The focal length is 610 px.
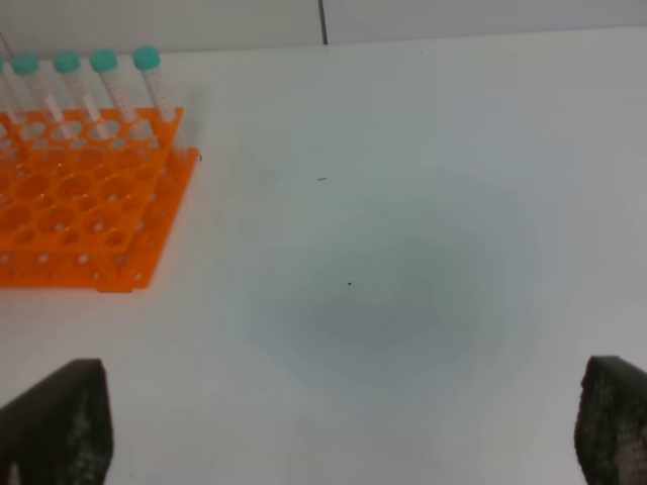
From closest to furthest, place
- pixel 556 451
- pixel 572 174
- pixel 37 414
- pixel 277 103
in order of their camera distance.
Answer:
pixel 37 414
pixel 556 451
pixel 572 174
pixel 277 103

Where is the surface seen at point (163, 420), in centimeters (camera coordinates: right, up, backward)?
(-10.5, -11.6, -40.9)

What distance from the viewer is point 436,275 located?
0.464 metres

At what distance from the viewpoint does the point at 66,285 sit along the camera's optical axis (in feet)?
1.596

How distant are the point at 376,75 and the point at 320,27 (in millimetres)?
94

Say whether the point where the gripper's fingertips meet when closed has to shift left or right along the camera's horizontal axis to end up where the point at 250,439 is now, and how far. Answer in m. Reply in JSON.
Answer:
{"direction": "left", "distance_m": 0.050}

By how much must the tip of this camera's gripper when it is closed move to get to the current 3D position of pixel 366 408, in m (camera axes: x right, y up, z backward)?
(0.025, -0.074, -0.278)

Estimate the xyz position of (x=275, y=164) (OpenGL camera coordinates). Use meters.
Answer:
(-0.043, 0.079, -0.573)

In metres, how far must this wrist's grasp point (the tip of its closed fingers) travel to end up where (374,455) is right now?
0.277

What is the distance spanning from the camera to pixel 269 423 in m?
0.399

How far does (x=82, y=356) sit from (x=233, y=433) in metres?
0.137

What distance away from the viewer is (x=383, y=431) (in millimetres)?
386

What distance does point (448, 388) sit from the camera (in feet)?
1.315

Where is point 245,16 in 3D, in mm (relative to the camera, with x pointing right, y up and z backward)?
(-85, 258, -686)

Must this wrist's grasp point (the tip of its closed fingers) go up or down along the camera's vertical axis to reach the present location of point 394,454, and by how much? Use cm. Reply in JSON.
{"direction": "down", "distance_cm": 9.6}

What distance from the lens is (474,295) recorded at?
0.448 meters

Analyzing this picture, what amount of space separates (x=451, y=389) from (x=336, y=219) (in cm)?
17.9

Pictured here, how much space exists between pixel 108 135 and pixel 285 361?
27.0 cm

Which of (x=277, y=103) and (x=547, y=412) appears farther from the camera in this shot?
(x=277, y=103)

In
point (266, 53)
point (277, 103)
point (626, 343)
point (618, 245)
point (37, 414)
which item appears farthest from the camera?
point (266, 53)

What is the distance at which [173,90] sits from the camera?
675mm

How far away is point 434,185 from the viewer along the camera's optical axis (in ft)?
1.740

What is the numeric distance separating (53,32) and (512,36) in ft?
1.733

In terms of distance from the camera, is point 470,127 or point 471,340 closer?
point 471,340

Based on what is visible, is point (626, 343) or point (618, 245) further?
point (618, 245)

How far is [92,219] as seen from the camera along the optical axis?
18.51 inches

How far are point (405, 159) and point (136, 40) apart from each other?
1.229 feet
